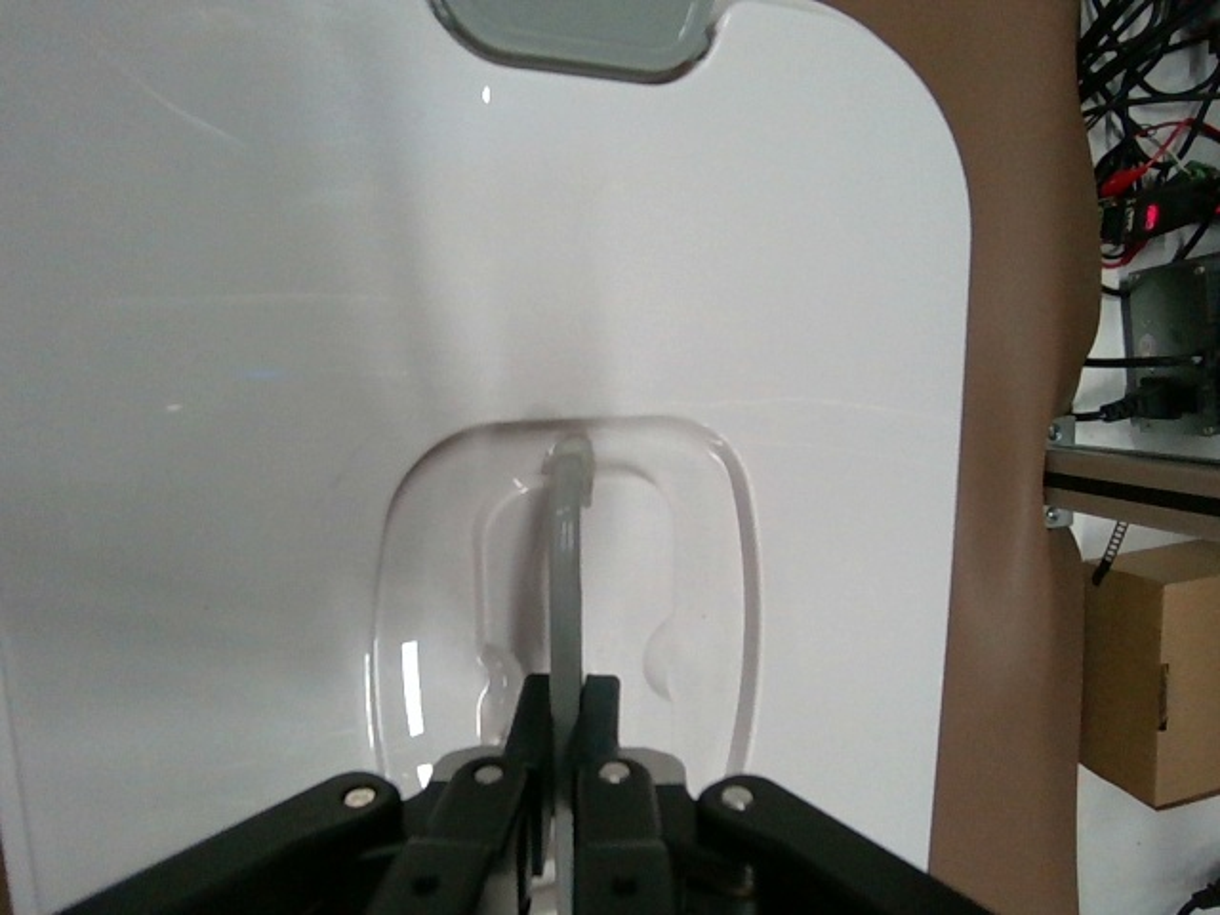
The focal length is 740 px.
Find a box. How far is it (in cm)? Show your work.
Position in the image: (1150, 725)
Edge pixels: (1150, 549), (1150, 805)
Size in pixels = 805 − 549 = 256 px
Physical size ≈ 19.2 cm
Depth = focal length × physical size ÷ size in pixels = 740 × 19.2 ÷ 256 = 55.5 cm
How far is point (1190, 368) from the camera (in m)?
0.54
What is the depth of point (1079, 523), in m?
0.55
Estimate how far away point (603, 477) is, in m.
0.19
